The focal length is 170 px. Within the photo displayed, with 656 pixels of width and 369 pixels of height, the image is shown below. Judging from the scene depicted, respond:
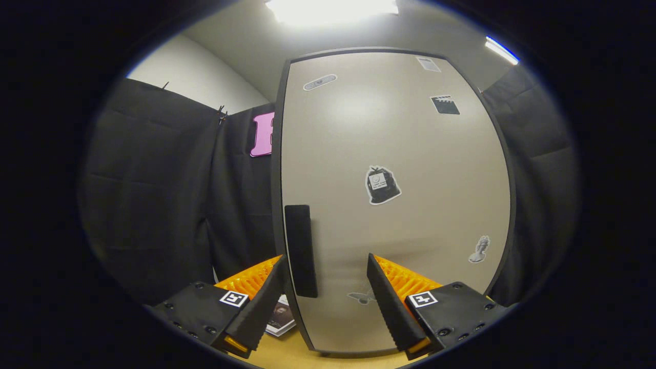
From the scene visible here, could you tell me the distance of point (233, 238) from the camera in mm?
833

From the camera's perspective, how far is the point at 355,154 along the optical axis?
0.217 meters

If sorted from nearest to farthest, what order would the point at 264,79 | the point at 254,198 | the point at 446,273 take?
1. the point at 446,273
2. the point at 254,198
3. the point at 264,79

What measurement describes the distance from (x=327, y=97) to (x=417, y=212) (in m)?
0.240

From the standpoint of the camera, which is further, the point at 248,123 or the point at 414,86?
the point at 248,123

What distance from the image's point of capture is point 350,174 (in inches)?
8.52

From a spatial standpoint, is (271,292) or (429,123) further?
(429,123)

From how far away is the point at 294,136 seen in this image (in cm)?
24.4

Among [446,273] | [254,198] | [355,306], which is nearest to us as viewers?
[446,273]

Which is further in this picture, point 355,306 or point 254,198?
point 254,198

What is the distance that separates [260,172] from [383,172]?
2.709 feet

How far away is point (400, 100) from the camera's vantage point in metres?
0.204

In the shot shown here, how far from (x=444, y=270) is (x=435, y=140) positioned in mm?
212

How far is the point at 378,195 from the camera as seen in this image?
0.204 metres

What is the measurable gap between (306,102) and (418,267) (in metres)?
0.338

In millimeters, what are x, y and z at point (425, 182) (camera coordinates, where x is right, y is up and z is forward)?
(125, 8, 188)

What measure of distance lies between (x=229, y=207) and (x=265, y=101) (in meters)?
2.326

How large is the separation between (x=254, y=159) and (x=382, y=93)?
0.868 metres

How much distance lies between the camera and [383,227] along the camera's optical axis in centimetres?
19.9

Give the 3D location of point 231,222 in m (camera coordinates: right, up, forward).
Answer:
(-0.577, -0.229, 0.844)

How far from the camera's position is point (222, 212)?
858mm

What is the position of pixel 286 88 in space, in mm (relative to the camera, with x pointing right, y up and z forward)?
(-82, 220, 259)

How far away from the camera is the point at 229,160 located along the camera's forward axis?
937mm
